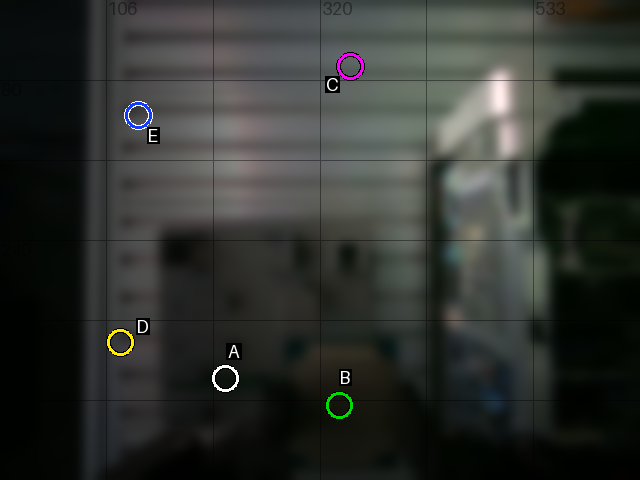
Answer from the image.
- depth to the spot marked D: 41.5 centimeters
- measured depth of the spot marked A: 39.5 centimeters
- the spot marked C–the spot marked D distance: 38.2 centimeters
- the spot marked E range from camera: 42.2 centimeters
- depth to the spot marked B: 15.3 centimeters
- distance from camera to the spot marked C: 42.6 centimeters
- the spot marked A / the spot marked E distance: 29.1 centimeters
